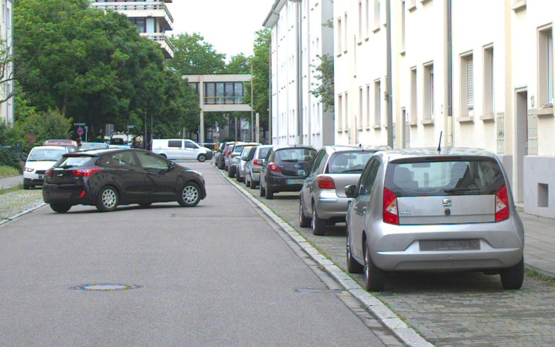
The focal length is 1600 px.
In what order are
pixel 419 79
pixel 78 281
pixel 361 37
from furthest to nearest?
pixel 361 37 → pixel 419 79 → pixel 78 281

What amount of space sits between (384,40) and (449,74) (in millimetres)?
13954

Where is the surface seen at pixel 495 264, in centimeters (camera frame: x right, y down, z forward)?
(218, 91, 1616)

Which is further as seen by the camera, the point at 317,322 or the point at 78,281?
the point at 78,281

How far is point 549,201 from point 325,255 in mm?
7441

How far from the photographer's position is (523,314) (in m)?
14.5

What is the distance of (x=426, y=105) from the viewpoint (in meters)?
43.1

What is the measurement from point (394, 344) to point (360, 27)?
169 feet

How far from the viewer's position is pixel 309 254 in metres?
22.5

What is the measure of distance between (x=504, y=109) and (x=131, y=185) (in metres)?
8.68

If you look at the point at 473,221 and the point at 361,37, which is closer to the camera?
the point at 473,221

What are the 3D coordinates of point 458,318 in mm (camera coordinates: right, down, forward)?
(1581, 1263, 14108)

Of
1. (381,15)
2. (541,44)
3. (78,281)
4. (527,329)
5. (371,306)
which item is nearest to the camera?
(527,329)

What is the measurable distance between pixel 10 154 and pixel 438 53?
39.5m

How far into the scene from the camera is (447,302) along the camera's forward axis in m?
15.6

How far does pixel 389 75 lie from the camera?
50.8 m

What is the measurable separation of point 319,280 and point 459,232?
238 cm

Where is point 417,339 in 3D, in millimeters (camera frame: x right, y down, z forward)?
(1118, 1320, 12873)

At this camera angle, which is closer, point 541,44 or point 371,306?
point 371,306

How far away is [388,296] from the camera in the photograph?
52.5 feet

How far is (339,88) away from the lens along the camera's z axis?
72.0m

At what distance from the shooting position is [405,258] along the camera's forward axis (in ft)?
53.0

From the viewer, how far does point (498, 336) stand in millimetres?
12827
